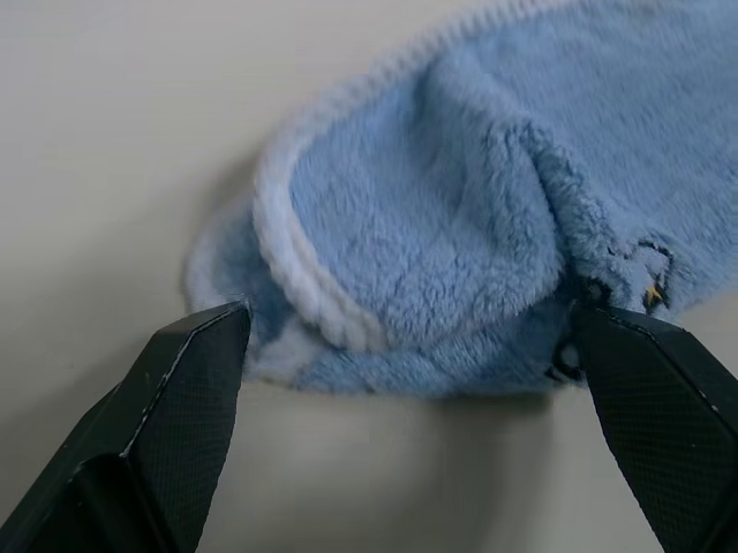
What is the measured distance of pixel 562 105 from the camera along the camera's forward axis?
120 millimetres

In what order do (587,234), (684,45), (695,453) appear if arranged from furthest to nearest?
(684,45) → (587,234) → (695,453)

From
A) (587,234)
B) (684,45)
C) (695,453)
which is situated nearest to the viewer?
(695,453)

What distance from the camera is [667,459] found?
2.75 inches

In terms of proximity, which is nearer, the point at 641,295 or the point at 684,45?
the point at 641,295

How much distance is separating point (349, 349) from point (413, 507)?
0.038 meters

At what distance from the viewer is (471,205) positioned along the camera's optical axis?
0.098m

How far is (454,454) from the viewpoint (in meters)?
0.103

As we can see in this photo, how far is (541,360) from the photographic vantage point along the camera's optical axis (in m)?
0.092

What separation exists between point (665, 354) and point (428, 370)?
4.2 centimetres

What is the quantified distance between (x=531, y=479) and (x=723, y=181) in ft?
0.310

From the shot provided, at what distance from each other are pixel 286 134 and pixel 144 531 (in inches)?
3.22

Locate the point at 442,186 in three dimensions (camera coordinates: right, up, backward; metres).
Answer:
(0.016, 0.020, -0.100)

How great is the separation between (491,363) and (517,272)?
1.9cm

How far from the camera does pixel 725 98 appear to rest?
0.132 metres

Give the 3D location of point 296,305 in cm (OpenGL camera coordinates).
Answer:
(-1.5, -0.5, -9.1)

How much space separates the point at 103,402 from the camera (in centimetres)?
6.2

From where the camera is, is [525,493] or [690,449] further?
[525,493]

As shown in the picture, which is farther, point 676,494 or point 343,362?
point 343,362

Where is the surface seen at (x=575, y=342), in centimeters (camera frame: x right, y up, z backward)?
(4.2, -1.3, -9.1)

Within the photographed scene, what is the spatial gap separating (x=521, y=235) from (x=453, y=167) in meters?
0.022

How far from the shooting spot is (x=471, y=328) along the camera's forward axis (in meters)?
0.092

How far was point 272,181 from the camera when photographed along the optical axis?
9.5 centimetres
